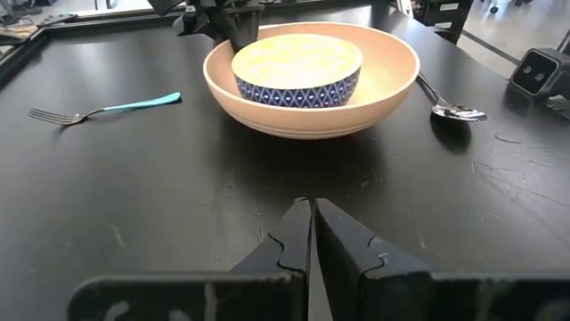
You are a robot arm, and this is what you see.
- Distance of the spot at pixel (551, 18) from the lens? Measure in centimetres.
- 247.7 centimetres
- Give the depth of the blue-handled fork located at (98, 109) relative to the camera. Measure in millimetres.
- 381 millimetres
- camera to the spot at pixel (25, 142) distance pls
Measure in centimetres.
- 33.6 centimetres
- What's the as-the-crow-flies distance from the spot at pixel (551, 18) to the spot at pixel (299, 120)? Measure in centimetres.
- 341.6 centimetres
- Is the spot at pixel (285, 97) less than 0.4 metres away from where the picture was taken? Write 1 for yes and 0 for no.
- 1
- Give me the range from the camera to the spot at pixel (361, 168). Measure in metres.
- 0.279 metres
